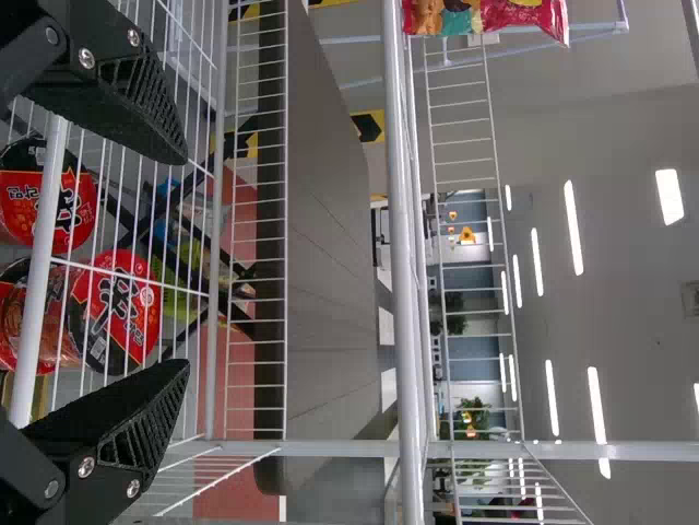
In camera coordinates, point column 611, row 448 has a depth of 43.9 centimeters.
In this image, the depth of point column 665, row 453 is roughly 42.7 centimeters.
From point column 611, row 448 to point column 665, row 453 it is 4.9 centimeters.
